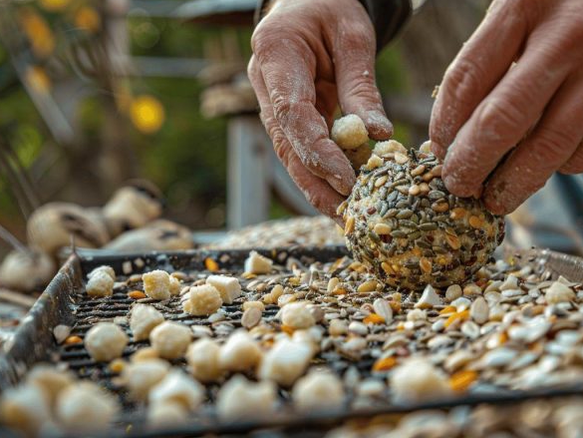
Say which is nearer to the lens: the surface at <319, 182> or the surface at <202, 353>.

The surface at <202, 353> sits closer.

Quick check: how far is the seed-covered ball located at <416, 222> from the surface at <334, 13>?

Somewhere around 17.5 centimetres.

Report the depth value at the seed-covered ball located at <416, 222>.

Close to 59.7 centimetres.

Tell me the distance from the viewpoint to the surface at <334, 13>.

Depth: 70.4 centimetres.

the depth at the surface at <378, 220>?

About 60.3 centimetres from the camera.

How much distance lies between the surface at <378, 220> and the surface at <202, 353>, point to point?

Best guess: 14.7 centimetres.

